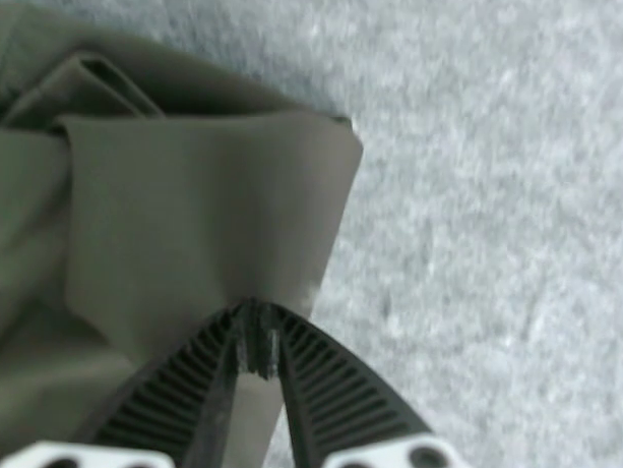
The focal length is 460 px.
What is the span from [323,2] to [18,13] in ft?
0.34

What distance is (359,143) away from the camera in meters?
0.17

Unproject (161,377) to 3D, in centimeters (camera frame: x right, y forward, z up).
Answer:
(-3.1, 9.4, -2.9)

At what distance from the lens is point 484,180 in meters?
0.17

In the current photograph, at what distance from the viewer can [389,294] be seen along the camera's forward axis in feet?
0.56

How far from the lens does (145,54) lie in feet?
0.49

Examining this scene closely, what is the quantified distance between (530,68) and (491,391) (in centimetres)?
11.8

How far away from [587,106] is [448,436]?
5.16 inches

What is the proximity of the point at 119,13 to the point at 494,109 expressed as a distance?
140 millimetres

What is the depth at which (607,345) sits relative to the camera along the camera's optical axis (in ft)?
0.56

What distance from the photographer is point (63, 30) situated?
5.83 inches

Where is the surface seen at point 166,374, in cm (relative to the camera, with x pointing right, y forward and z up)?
(-2.9, 9.4, -2.9)

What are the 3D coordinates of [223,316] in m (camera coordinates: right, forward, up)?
(-0.023, 0.118, -0.021)

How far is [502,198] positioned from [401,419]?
0.360 feet

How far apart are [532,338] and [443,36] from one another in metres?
0.11

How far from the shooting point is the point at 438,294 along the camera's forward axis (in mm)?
171

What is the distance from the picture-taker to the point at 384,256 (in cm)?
17.0

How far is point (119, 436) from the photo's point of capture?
8.0 centimetres
